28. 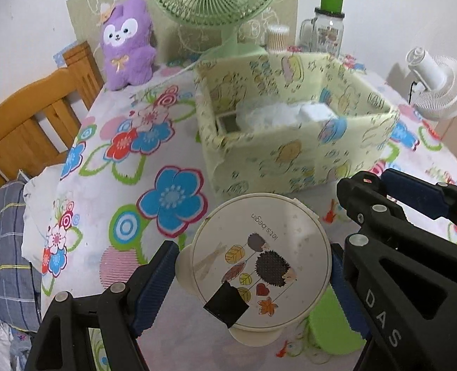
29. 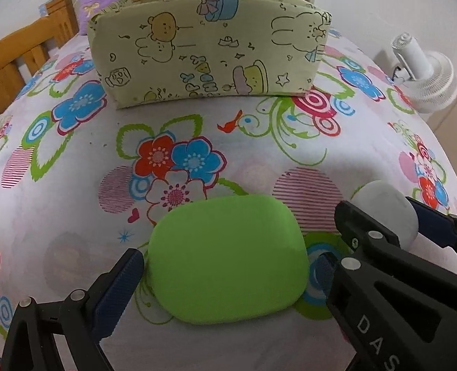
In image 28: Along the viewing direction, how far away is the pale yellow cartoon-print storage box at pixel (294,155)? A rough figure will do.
Looks like 17cm.
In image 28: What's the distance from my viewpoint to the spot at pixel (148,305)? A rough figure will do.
7cm, roughly.
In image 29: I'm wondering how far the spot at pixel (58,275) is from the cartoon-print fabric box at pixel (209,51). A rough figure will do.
Roughly 20cm.
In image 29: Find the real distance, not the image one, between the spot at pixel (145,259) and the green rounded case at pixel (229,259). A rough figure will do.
Looks like 5cm.
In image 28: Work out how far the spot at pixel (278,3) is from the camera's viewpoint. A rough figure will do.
It's roughly 41cm from the lens.
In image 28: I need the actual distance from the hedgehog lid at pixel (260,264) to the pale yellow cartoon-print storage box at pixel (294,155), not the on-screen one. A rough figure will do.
I get 10cm.
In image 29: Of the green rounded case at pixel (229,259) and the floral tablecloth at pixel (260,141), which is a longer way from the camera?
I'd go with the floral tablecloth.
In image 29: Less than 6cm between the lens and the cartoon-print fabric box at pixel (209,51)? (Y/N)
N
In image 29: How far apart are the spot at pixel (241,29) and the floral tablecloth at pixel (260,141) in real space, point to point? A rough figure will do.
About 9cm.
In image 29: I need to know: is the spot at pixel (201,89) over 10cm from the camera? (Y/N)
Y
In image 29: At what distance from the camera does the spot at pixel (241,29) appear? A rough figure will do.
Roughly 13cm.
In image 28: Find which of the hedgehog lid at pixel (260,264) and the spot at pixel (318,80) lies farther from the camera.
The spot at pixel (318,80) is deeper.
